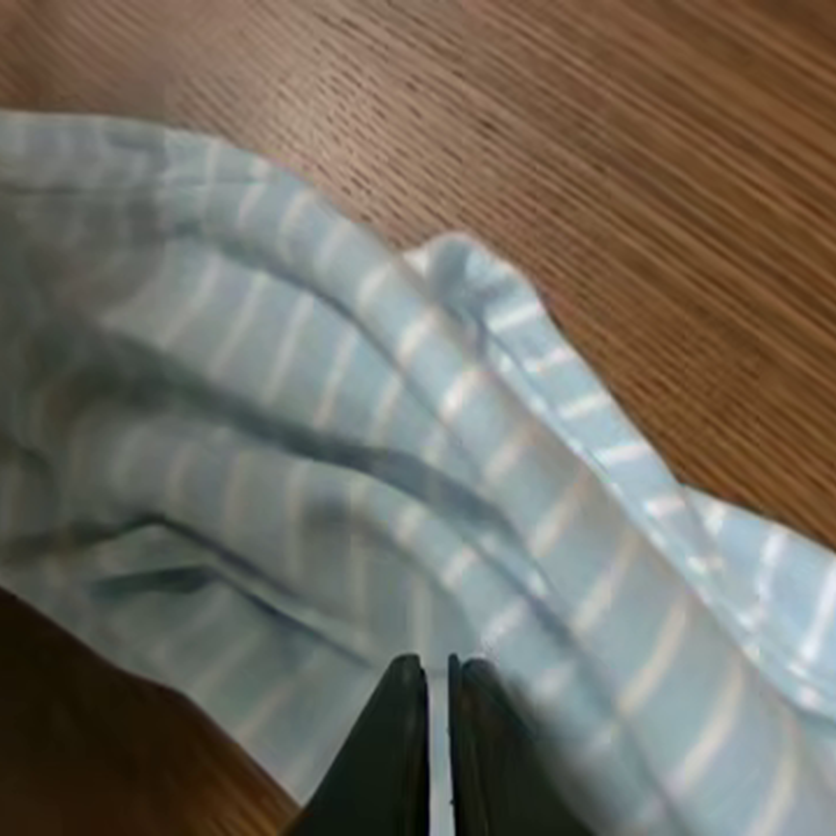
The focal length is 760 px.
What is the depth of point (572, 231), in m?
0.138
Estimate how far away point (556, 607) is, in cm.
11.4
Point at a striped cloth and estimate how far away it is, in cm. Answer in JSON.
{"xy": [103, 382], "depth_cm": 13.5}
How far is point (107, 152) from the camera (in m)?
0.143
